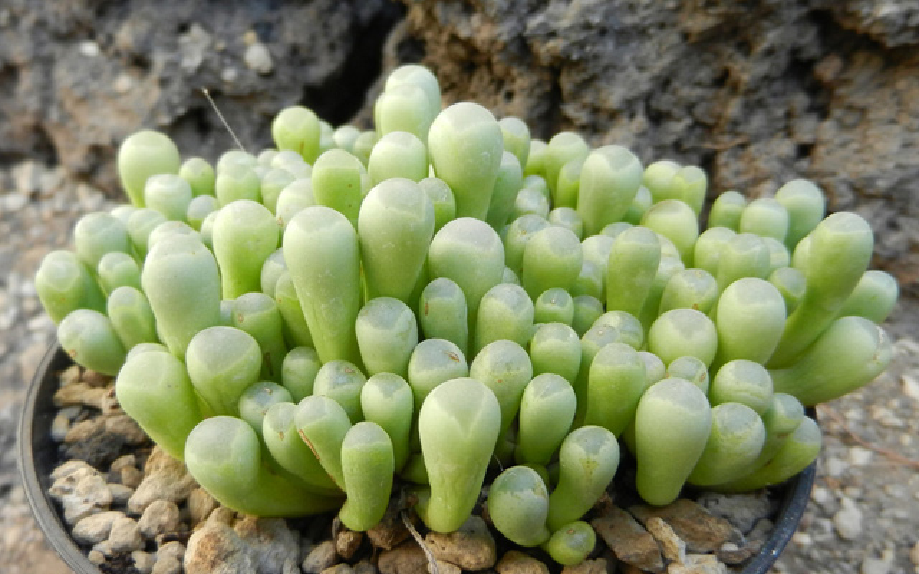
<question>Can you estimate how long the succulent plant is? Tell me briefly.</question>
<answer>Roughly 9.6 cm at its longest.</answer>
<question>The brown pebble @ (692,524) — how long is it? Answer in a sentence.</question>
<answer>I'd put the brown pebble @ (692,524) at 1.3 cm.</answer>
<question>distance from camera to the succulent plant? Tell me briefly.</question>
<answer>Looks like 13.3 cm.</answer>
